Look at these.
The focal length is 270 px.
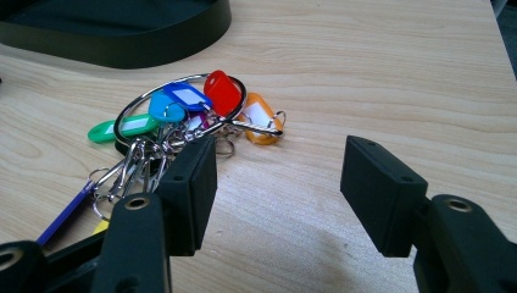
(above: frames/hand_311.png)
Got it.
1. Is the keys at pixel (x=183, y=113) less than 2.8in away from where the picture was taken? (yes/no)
No
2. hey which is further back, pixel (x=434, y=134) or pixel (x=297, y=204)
Pixel (x=434, y=134)
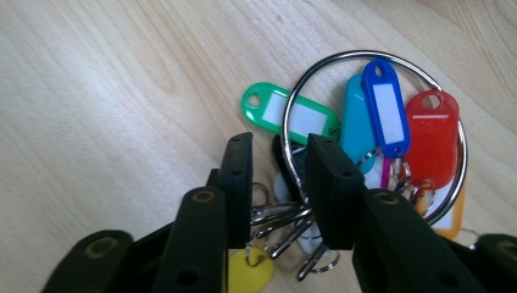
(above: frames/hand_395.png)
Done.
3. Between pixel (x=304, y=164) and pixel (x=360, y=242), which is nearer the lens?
Pixel (x=360, y=242)
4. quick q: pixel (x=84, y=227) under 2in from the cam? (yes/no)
No
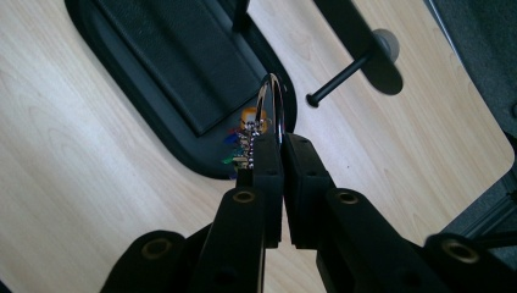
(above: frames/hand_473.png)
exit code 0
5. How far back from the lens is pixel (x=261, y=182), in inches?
3.2in
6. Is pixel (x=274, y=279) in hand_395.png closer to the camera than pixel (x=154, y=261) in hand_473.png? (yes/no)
No
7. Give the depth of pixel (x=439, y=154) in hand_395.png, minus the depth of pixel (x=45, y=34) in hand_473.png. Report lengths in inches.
-6.2in
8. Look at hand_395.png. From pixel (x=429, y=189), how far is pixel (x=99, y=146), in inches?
6.1in
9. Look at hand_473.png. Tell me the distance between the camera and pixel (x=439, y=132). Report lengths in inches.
14.1in
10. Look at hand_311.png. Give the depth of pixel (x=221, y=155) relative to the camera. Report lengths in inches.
6.1in
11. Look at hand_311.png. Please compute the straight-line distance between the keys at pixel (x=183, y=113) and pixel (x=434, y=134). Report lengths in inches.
5.9in
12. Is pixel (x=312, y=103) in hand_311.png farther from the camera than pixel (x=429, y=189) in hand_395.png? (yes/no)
Yes
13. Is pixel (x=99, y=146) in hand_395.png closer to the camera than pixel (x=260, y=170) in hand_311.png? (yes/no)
Yes
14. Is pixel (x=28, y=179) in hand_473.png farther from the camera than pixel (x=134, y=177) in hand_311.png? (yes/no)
Yes
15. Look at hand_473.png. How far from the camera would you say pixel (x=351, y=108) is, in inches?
13.2in
